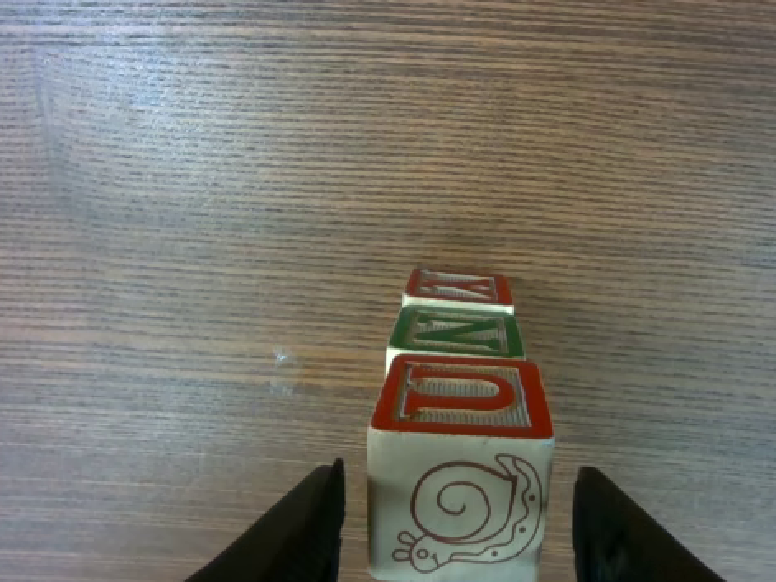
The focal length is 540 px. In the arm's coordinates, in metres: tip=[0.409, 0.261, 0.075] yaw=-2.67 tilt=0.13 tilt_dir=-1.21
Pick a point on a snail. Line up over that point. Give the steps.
Snail: pixel (460, 487)
Going straight down, the gripper lands at: (456, 491)
Gap right in the image ≈ 0.001 m
Gap up in the image ≈ 0.006 m
Image right, in the arm's axes = (cos(yaw), sin(yaw)) = (cos(-2.67), sin(-2.67)) = (-0.891, -0.454)
Image up, in the arm's axes = (-sin(yaw), cos(yaw)) = (0.454, -0.891)
Move = gap right × image right + gap up × image up = 0.001 × (-0.891, -0.454) + 0.006 × (0.454, -0.891) = (0.002, -0.006) m
Target = tip + move = (0.409, 0.261) + (0.002, -0.006) = (0.411, 0.255) m
Distance to move = √(0.002² + (-0.006)²) = 0.006 m
Lined up before moving (within 0.02 m)? 0.006 < 0.02, so yes
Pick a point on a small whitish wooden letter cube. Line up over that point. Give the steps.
Small whitish wooden letter cube: pixel (460, 434)
Going straight down, the gripper lands at: (456, 491)
Gap right in the image ≈ 0.001 m
Gap up in the image ≈ 0.015 m
Image right, in the arm's axes = (cos(yaw), sin(yaw)) = (cos(-2.67), sin(-2.67)) = (-0.891, -0.454)
Image up, in the arm's axes = (-sin(yaw), cos(yaw)) = (0.454, -0.891)
Move = gap right × image right + gap up × image up = 0.001 × (-0.891, -0.454) + 0.015 × (0.454, -0.891) = (0.006, -0.014) m
Target = tip + move = (0.409, 0.261) + (0.006, -0.014) = (0.415, 0.247) m
Distance to move = √(0.006² + (-0.014)²) = 0.015 m
Lined up before moving (within 0.02 m)? 0.015 < 0.02, so yes
